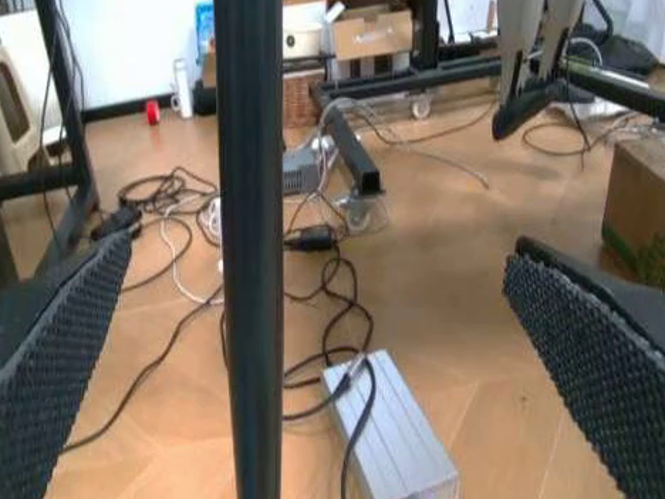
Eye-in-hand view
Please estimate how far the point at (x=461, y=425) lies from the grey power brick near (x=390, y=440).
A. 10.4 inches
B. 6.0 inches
B
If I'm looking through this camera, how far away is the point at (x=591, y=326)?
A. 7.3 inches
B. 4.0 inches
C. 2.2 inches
B
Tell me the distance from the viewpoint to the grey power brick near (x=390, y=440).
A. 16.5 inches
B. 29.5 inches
B
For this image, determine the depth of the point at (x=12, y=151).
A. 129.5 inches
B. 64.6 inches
B
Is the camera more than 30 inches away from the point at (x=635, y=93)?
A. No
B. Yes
B
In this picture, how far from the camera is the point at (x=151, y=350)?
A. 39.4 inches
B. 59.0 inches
A
